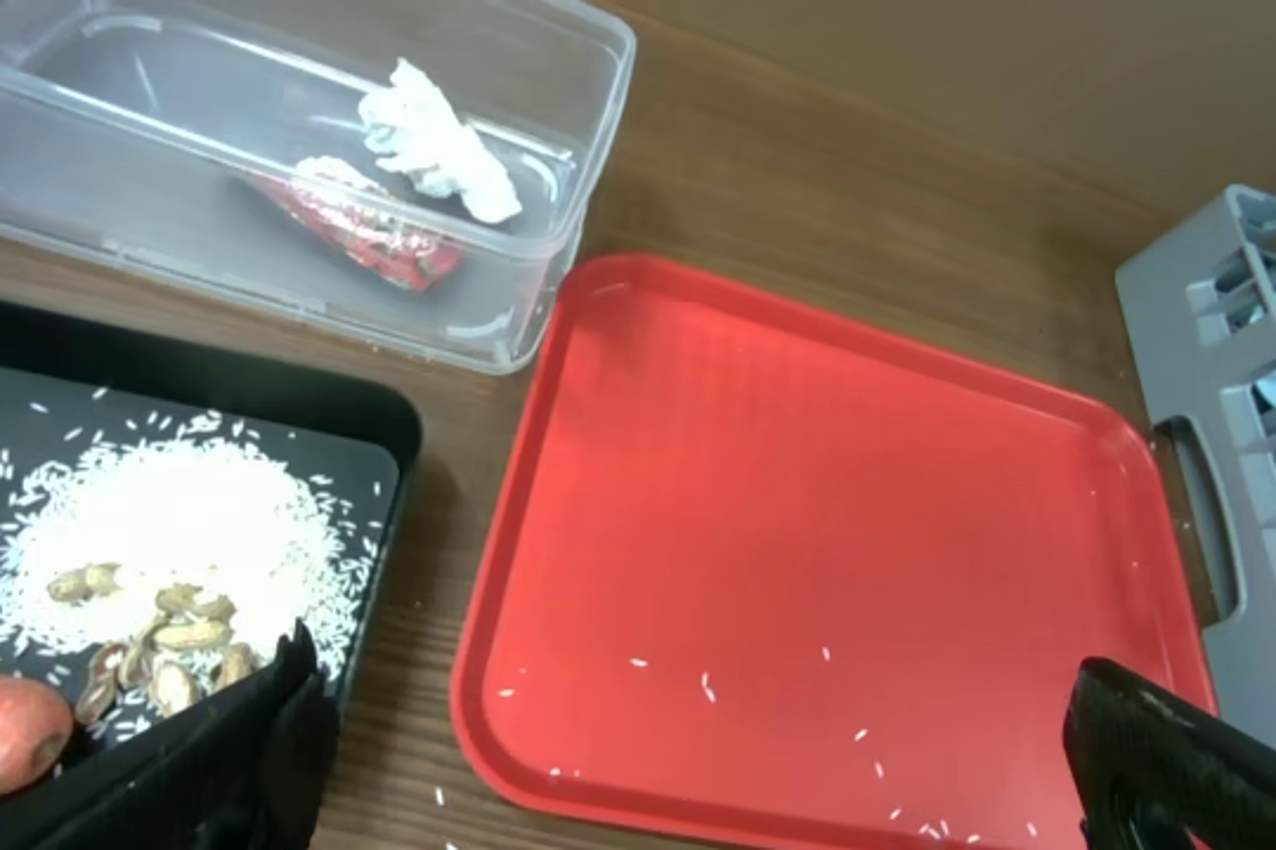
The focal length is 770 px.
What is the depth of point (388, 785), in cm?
30.0
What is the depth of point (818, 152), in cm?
58.7
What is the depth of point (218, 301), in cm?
37.5
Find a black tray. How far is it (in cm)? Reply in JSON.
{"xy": [55, 355], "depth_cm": 32.0}
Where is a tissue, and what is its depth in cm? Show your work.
Pixel: (428, 145)
Opposite edges: (410, 177), (467, 128)
Apparent size = √((467 − 410)² + (177 − 128)²) = 75 px
True size ≈ 4.3 cm
Depth = focal length × true size / apparent size = 770 × 4.3 / 75 = 44.1 cm
